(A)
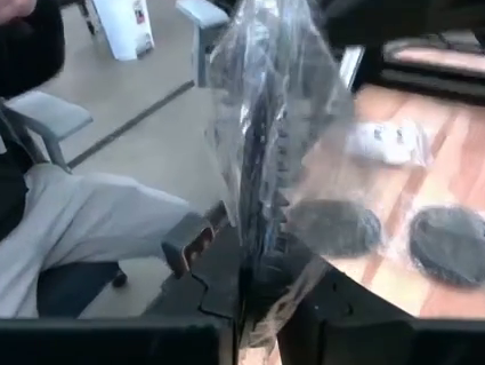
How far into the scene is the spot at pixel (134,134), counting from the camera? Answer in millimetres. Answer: ~2173mm
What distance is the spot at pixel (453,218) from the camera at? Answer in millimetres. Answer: ~398mm
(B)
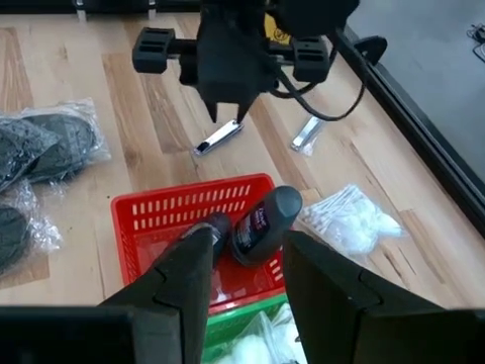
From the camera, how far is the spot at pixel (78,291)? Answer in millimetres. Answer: ~277mm
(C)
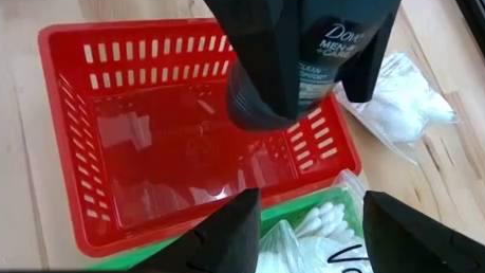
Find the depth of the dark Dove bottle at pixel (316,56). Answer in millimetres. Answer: ~120mm
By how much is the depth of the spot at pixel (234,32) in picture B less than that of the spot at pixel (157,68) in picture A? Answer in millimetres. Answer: 2590mm
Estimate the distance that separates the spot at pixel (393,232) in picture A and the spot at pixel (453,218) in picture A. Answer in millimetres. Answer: ~65mm
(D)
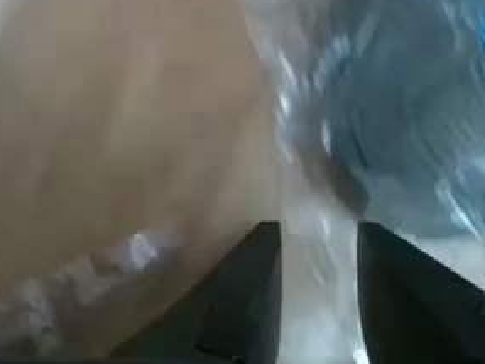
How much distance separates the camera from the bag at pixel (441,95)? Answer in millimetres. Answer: ~129mm
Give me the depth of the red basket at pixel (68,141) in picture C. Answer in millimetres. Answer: ~162mm
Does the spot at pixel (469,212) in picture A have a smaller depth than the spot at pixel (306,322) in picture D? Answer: no
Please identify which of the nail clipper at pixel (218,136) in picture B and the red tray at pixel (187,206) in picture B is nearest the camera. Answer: the red tray
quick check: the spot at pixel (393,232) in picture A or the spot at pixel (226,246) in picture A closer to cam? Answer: the spot at pixel (226,246) in picture A
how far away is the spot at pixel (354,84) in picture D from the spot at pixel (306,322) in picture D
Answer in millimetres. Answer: ~52mm
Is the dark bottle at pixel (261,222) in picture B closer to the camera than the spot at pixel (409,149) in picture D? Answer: no
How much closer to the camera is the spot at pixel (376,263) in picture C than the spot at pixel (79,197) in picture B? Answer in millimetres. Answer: 235mm
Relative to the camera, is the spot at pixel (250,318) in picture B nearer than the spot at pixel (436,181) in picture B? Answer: yes
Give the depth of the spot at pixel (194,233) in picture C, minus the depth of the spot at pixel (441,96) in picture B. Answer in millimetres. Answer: -2182mm
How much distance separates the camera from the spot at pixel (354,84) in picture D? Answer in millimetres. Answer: ~117mm
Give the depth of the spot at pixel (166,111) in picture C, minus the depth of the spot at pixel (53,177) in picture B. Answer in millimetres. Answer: -81mm
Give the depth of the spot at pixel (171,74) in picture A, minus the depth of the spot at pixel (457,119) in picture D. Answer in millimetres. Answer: 2600mm
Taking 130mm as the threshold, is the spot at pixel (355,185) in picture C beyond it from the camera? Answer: yes
